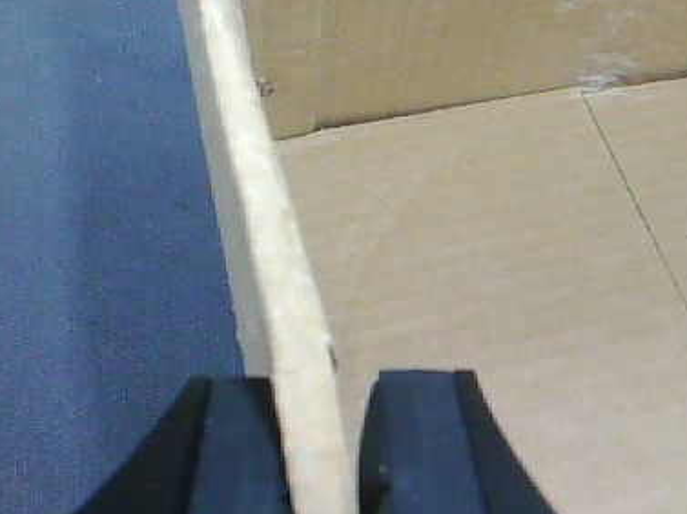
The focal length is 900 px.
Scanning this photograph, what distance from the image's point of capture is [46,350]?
0.459 meters

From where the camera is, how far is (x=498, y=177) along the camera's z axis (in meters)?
0.339

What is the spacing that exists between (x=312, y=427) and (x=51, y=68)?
0.523m

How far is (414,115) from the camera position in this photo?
35.1 cm

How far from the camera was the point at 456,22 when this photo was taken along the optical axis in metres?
0.309

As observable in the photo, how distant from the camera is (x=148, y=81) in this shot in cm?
55.1

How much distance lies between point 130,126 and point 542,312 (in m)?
0.306

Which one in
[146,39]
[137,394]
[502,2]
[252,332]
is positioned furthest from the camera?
[146,39]

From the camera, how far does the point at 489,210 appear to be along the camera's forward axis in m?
0.332

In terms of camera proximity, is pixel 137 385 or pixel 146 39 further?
pixel 146 39

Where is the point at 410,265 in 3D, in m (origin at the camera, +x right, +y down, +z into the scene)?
(0.024, 0.003, 0.319)

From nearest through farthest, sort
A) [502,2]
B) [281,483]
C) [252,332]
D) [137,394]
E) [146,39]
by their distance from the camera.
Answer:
1. [281,483]
2. [252,332]
3. [502,2]
4. [137,394]
5. [146,39]

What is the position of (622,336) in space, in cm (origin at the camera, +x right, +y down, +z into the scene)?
(9.5, 2.7, 31.3)

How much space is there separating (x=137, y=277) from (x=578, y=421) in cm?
25.1

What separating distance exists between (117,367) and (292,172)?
0.163 metres

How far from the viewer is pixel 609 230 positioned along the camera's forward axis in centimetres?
33.3

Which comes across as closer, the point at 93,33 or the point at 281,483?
the point at 281,483

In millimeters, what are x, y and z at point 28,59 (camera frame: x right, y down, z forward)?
(-203, -127, 563)

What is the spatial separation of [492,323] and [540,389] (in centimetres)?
2.6

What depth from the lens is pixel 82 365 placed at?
1.497ft

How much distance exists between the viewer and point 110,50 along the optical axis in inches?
22.59

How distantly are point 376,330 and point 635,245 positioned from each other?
0.102m

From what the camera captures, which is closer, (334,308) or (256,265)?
(256,265)
